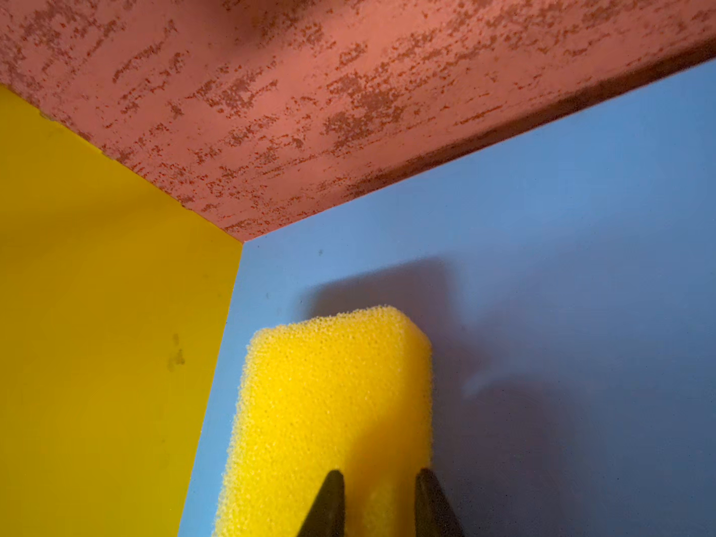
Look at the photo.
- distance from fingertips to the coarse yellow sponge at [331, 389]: 2.8 cm
